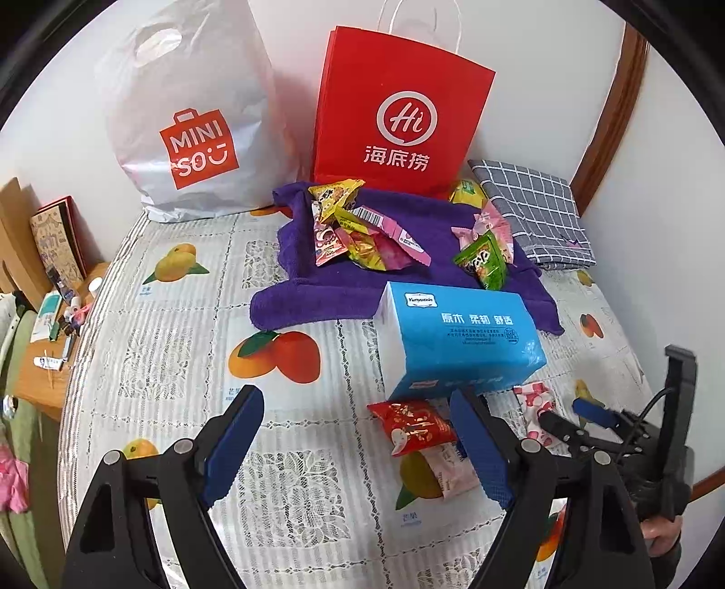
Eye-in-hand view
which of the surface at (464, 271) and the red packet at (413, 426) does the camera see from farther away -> the surface at (464, 271)
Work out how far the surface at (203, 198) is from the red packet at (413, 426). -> roughly 358 millimeters
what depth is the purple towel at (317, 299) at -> roughly 246 millimeters
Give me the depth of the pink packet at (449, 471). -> roughly 183 millimeters
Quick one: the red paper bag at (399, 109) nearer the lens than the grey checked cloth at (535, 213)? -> yes
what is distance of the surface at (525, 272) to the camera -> roughly 346 millimeters
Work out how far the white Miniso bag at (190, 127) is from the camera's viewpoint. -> roughly 224 millimeters
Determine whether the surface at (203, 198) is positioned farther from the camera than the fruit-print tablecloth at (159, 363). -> yes
